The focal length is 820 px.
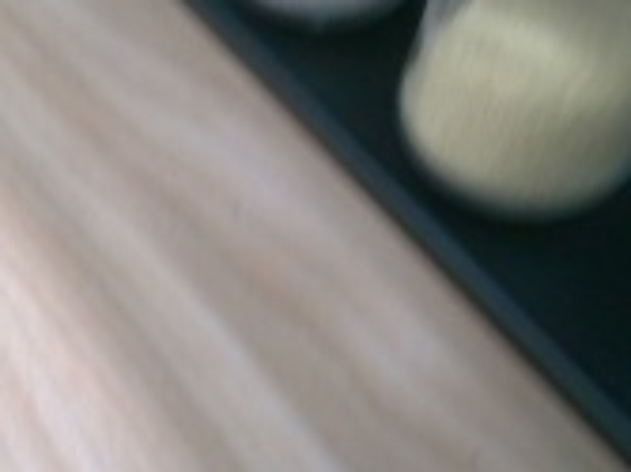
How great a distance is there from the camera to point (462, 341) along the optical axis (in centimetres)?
20.7

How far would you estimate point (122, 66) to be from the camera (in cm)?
25.4

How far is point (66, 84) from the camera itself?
0.247m

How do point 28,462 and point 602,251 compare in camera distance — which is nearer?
point 28,462

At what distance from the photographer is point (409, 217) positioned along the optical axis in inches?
8.69

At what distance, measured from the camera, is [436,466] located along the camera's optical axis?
187 mm

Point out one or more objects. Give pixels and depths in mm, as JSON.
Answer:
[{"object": "yellow jar", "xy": [538, 39], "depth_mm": 183}]

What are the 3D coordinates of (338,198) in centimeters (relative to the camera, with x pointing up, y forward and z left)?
(1.0, 23.1, -0.6)

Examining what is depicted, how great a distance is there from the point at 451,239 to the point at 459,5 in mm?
58

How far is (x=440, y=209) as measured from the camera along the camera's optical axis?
0.220 meters

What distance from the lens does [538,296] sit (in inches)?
8.17

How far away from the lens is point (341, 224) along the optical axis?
22.6 centimetres

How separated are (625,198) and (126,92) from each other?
0.147m

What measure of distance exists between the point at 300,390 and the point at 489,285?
0.055 meters

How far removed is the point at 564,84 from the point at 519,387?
2.85 inches

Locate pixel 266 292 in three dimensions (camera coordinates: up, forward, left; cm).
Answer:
(-1.5, 21.0, 1.3)

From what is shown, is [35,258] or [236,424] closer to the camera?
[236,424]

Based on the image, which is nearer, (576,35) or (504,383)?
(576,35)
